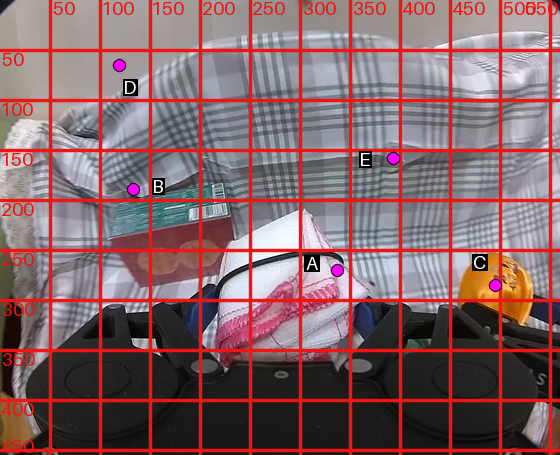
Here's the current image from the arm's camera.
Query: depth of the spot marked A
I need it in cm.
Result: 12.2
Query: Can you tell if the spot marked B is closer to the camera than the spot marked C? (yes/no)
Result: No
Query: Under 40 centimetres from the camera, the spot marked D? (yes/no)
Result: Yes
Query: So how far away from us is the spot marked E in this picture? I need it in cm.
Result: 27.1
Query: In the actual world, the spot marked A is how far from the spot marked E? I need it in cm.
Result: 20.4
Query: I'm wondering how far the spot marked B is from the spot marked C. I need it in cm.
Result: 37.8
